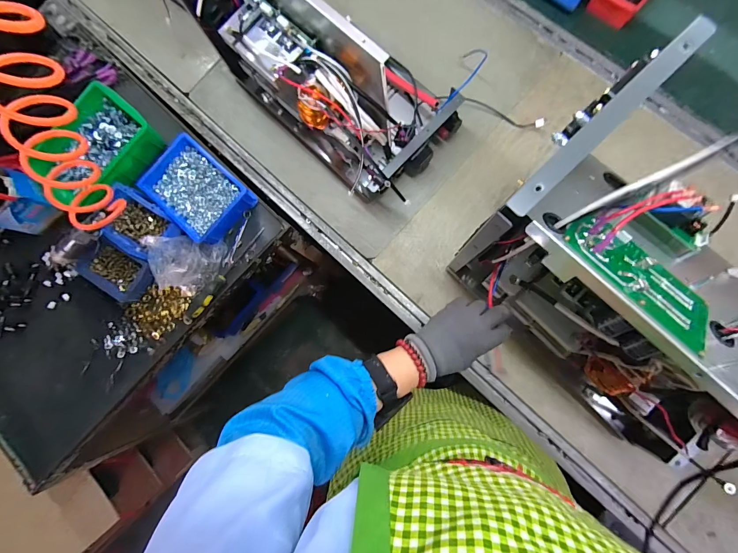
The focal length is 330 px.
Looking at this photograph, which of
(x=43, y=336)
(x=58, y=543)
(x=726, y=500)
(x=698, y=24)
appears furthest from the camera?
(x=58, y=543)

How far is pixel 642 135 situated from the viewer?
64.9 cm

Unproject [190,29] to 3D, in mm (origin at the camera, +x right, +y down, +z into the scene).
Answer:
(-416, -575, 770)

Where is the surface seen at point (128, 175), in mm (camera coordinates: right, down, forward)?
(-523, -219, 720)

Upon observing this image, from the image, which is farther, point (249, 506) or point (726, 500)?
point (726, 500)

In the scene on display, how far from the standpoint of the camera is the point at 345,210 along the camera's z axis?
0.70m

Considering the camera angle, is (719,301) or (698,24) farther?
(719,301)

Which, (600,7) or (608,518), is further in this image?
(600,7)

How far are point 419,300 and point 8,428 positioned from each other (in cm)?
95.0

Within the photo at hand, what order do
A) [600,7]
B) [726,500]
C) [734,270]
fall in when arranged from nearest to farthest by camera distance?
[734,270] → [726,500] → [600,7]

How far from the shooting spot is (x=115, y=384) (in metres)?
0.69

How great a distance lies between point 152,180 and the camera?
0.70m

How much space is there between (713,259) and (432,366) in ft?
1.32

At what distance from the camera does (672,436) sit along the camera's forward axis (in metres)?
0.48

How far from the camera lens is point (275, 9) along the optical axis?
0.57 m

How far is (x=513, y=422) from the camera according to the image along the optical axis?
25.07 inches

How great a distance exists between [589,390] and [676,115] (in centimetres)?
56.7

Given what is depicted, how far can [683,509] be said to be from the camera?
554mm

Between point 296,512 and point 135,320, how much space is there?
63.6 cm

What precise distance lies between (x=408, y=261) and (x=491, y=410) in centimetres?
33.6

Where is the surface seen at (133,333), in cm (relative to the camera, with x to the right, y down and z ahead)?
(-50.1, 12.0, 70.3)

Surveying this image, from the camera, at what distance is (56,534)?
3.061 feet

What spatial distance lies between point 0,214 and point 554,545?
102.4 cm
